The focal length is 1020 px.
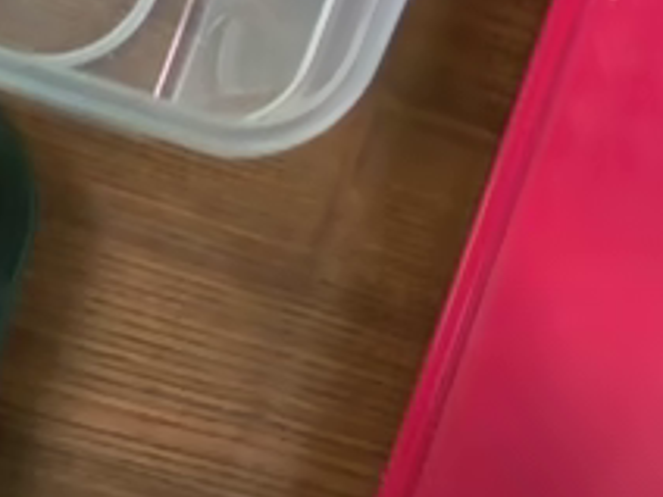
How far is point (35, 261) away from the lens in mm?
227

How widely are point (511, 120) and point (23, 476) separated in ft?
0.480

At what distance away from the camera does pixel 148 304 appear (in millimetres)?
237

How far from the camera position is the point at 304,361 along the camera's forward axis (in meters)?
0.251

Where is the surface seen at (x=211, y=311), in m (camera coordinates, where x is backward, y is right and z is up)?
(-0.243, -0.029, -0.015)

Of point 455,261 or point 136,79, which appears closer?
point 136,79

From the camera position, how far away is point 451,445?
0.263 m

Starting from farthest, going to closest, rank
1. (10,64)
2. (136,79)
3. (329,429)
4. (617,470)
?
1. (617,470)
2. (329,429)
3. (136,79)
4. (10,64)

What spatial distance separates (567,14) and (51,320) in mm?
145

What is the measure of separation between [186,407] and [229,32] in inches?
3.46

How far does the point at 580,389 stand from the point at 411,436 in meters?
0.045

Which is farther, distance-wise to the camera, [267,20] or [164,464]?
[164,464]

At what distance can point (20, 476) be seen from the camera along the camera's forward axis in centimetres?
22.7

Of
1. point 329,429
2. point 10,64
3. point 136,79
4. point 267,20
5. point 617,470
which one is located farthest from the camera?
point 617,470

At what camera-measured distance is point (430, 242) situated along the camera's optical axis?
262 mm

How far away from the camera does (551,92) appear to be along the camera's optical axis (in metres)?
0.269

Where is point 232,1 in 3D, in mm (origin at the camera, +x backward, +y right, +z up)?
(-221, -22, 52)

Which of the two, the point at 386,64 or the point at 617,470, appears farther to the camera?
the point at 617,470

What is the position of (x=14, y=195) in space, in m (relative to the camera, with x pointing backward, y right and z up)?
(-0.218, -0.070, 0.012)

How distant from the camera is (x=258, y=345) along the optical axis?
0.247 metres

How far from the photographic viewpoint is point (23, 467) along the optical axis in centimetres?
22.7

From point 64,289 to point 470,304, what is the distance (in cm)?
10.0

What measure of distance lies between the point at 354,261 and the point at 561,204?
0.175ft
